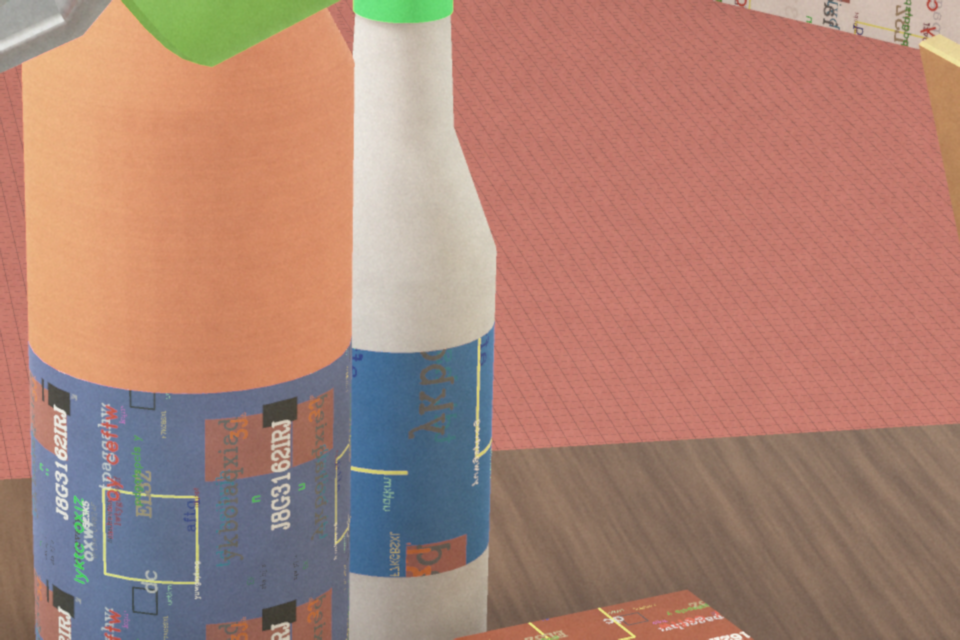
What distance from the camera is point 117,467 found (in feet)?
2.939

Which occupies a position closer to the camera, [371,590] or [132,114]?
[132,114]

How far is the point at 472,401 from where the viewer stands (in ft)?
3.429

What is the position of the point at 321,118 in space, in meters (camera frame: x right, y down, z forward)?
(-0.041, -0.052, 0.879)

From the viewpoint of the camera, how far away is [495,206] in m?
3.524

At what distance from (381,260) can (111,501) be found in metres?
0.153

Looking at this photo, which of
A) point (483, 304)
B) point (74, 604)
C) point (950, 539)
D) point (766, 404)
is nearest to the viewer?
point (74, 604)

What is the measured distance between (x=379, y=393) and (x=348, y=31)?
3.127m

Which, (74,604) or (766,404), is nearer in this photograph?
(74,604)

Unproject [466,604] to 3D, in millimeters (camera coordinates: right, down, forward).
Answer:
(-4, 90, 1069)

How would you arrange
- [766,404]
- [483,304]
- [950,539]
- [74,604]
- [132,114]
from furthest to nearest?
[766,404]
[950,539]
[483,304]
[74,604]
[132,114]

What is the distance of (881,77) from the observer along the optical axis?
4002 millimetres

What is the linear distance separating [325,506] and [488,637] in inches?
5.61

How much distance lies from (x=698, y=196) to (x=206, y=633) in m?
2.686

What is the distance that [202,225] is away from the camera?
0.869 m

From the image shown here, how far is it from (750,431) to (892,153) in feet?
2.753

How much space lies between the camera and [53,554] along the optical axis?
92.1cm

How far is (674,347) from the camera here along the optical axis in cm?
315.3

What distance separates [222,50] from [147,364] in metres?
0.438

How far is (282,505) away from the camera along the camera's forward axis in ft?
2.974

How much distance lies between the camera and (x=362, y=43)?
3.331 feet

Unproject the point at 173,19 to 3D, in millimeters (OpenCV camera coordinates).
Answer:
(-40, -39, 437)
